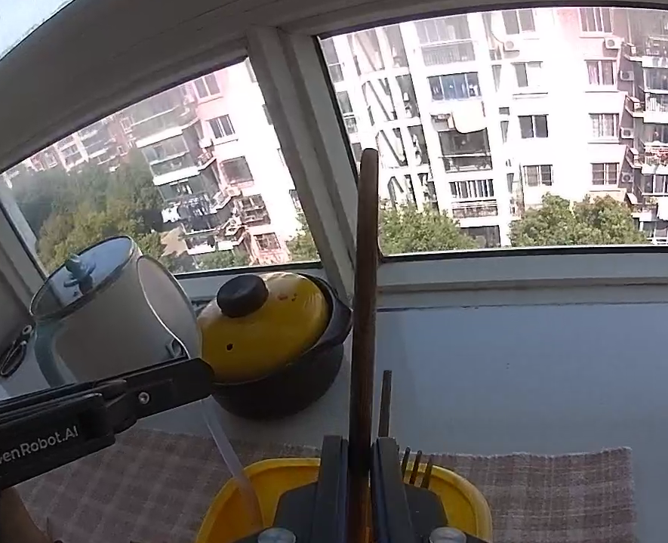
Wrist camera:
[request] Which one is farther, camera-wise: the surface at (55, 260) or the long dark wooden chopstick near (366, 285)?
[reply] surface at (55, 260)
[request] Which one is farther, camera-wise: the surface at (148, 313) or the surface at (404, 36)?
[reply] surface at (148, 313)
[request] Which one is farther, camera-wise: the surface at (545, 272) or the surface at (567, 427)?
[reply] surface at (545, 272)
[request] What's the depth to the surface at (35, 27), in m? Number only.
[reply] 0.458
[request] Give an estimate of the distance between the surface at (545, 272) and the long dark wooden chopstick near (366, 285). Give it in m. Number only.
[reply] 0.432
[request] Is the separation between the surface at (347, 63) and the camera under 0.3m?
[reply] no
[request] How far off is the surface at (55, 260) from the surface at (347, 63), in m? Number only.
[reply] 0.689
[request] Can you estimate how far the surface at (35, 27) is from the surface at (404, 36), in m? Number only.
[reply] 0.469
